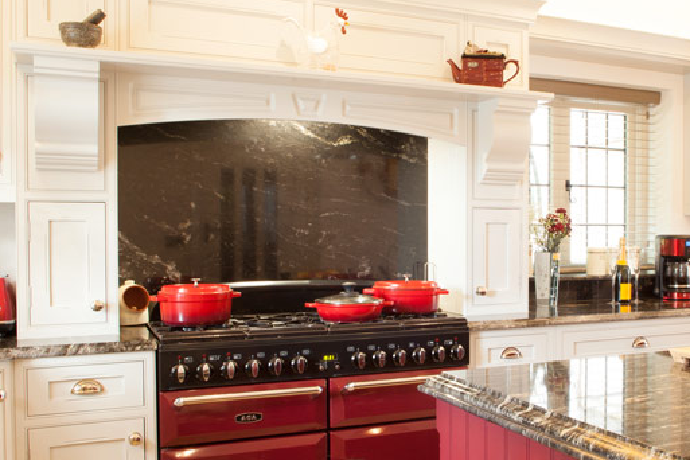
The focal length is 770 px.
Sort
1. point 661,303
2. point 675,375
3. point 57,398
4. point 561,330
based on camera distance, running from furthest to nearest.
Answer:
point 661,303
point 561,330
point 57,398
point 675,375

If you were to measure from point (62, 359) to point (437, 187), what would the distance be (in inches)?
70.2

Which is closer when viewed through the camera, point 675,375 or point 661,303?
point 675,375

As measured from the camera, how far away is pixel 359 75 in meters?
3.13

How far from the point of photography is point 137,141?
11.0 ft

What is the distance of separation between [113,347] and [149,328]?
1.05ft

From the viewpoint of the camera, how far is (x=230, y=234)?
3.49m

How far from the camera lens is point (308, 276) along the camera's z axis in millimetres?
3585

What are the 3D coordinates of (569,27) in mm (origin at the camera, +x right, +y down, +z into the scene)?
(1174, -1061, 3897)

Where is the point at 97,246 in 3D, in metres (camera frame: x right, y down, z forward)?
(-0.89, 0.07, 3.00)

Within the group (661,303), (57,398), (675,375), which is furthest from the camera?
(661,303)

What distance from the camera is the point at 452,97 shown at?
11.2 feet

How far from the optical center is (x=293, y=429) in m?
2.91

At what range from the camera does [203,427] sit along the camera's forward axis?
9.28ft

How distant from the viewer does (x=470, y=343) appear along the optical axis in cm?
321

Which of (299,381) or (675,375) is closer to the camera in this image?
(675,375)

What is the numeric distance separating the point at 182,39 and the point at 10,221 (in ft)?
3.28

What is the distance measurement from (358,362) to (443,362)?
38 cm

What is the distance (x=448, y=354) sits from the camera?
3142 millimetres

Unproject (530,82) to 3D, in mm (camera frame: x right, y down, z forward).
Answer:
(1036, -823, 4184)

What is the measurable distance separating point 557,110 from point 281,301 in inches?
75.2

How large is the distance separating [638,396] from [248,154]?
231cm
